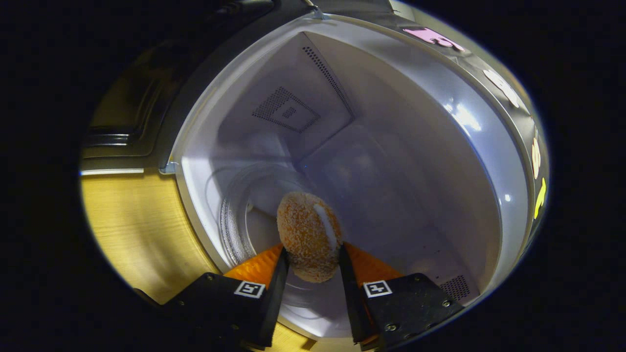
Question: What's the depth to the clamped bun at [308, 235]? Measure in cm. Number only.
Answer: 11.8

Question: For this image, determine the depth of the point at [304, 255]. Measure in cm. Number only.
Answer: 11.7

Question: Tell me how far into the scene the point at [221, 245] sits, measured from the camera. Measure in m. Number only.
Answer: 0.100

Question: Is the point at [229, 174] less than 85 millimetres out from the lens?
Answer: nope

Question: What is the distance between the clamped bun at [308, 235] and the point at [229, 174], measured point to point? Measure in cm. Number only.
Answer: 10.7

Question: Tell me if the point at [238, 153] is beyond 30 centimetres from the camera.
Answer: nope

